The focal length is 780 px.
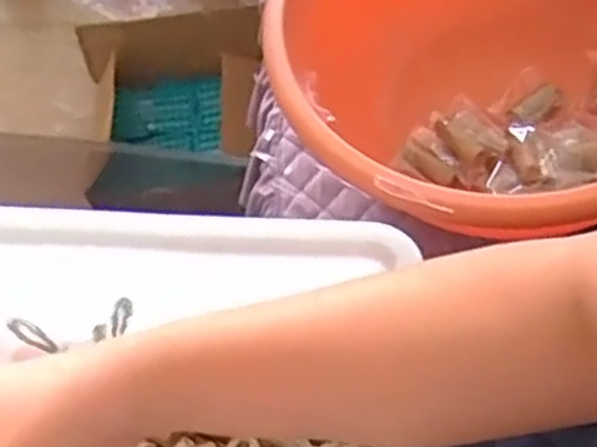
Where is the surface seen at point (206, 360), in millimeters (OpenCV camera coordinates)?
(-37, 59, 348)

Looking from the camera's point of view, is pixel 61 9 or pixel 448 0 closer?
pixel 448 0

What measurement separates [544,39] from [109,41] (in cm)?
62.3

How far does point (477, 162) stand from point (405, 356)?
313mm

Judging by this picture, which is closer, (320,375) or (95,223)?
(320,375)

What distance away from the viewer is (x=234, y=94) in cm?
109.6

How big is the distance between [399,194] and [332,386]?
7.05 inches

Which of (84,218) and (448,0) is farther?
(448,0)

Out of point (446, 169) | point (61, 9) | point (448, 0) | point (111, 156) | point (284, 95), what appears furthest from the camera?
point (61, 9)

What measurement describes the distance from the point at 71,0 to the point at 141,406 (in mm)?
1252

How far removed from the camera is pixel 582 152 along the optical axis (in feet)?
1.97

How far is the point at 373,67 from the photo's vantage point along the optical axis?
0.79m

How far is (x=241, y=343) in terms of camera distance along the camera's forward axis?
349 millimetres

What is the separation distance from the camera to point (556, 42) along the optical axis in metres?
0.69

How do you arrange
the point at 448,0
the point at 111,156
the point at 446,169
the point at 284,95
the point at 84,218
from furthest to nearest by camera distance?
the point at 111,156 > the point at 448,0 > the point at 446,169 > the point at 284,95 > the point at 84,218

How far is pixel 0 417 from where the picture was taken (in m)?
0.34

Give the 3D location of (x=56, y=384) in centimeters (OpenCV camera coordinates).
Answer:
(-9.5, 6.6, 34.3)

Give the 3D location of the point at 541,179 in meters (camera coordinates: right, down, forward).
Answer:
(0.194, -0.035, 0.603)

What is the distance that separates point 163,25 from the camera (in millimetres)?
1114

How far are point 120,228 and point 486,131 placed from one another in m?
0.31

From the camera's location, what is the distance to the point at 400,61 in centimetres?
77.4

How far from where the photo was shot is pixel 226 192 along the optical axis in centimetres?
100.5

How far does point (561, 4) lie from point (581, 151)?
155mm
